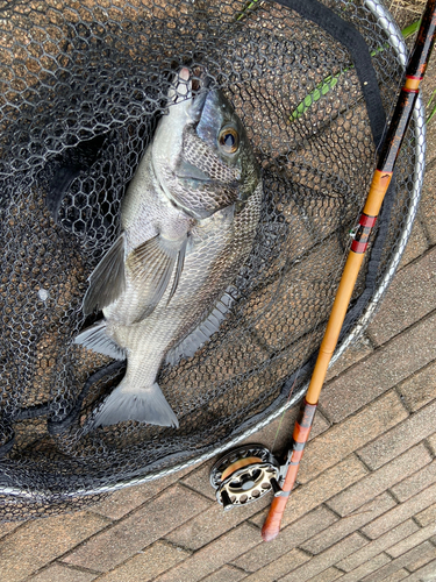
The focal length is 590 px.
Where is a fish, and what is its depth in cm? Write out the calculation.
Position in the image: (176, 249)
Opposite edges: (123, 420), (221, 92)
Size in pixels = sqrt((221 - 123)^2 + (420 - 92)^2) = 342 px
True size: about 40.0 cm
Distance from the camera = focal length * true size / size in pixels = 590 * 40.0 / 342 = 69.0 cm
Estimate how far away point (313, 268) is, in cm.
82.9
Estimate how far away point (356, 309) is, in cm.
84.1
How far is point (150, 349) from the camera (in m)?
0.775
